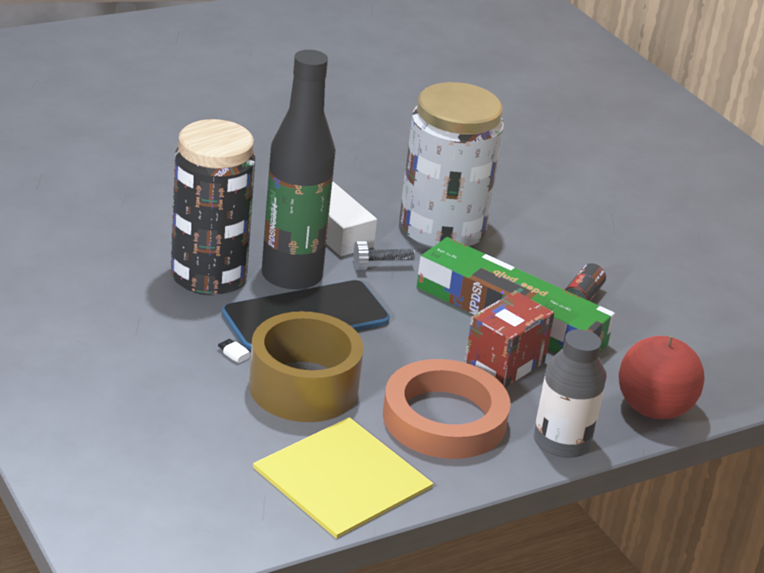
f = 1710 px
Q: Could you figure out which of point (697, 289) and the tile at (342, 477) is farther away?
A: Point (697, 289).
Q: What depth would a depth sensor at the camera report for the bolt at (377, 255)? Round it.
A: Approx. 1.7 m.
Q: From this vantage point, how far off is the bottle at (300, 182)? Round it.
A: Approx. 1.6 m.
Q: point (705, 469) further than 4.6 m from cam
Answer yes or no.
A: No.
